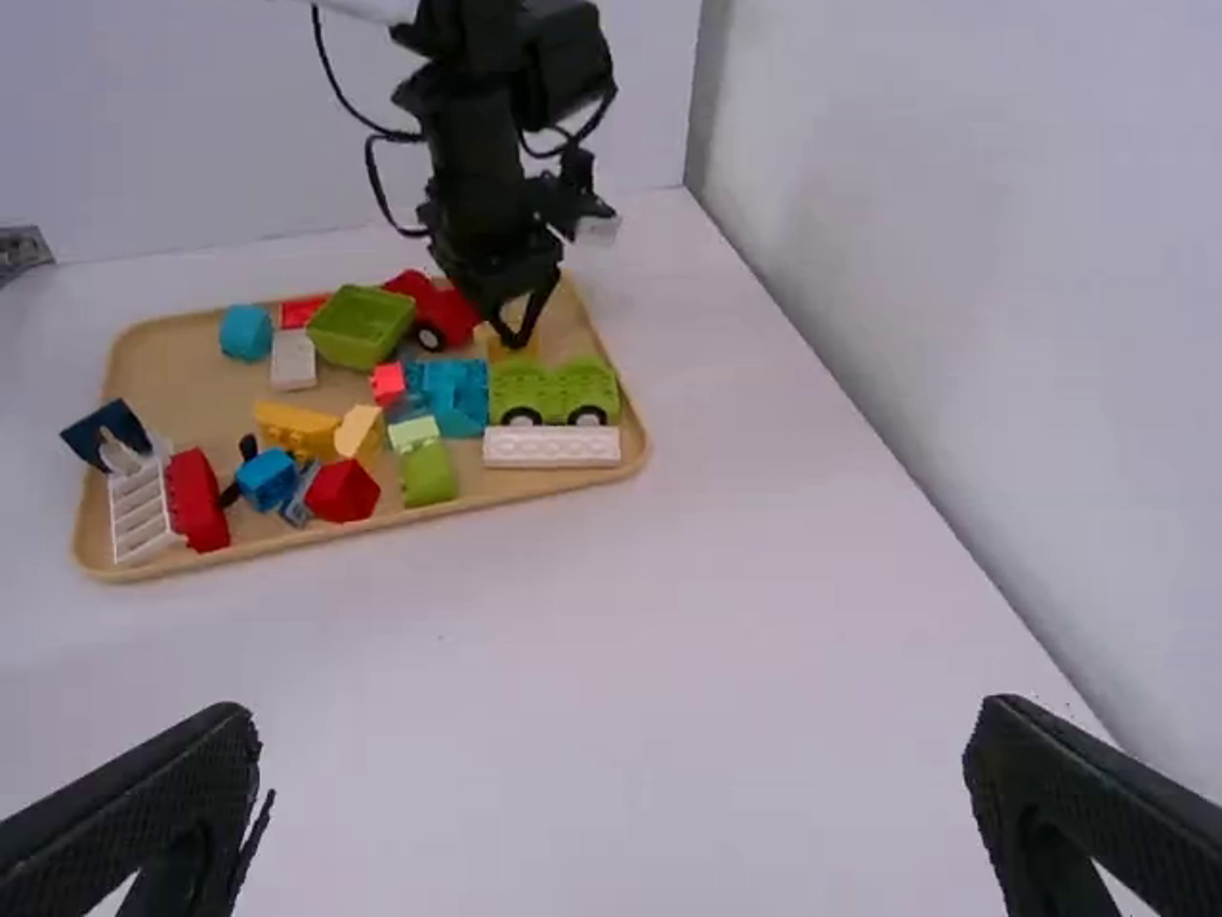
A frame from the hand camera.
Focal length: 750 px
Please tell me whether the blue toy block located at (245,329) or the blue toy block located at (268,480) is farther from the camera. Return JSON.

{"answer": "blue toy block located at (245,329)"}

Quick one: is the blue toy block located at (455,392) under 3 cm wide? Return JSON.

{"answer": false}

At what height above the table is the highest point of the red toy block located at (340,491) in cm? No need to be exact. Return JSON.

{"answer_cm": 4}

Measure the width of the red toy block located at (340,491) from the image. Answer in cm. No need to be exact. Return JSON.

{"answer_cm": 4}

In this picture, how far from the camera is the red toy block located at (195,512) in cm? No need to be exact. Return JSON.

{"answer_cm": 45}

